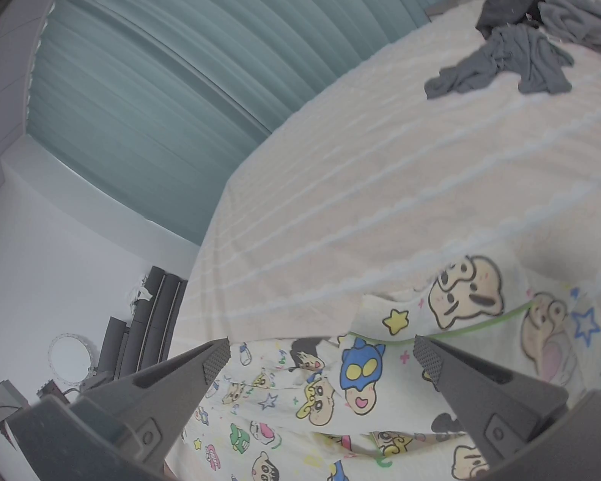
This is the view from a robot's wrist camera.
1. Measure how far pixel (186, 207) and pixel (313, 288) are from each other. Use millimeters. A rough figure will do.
~2011 mm
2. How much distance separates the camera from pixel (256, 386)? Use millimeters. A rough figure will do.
~225 mm
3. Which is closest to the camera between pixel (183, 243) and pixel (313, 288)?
pixel (313, 288)
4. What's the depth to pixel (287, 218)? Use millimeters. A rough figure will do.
~399 mm
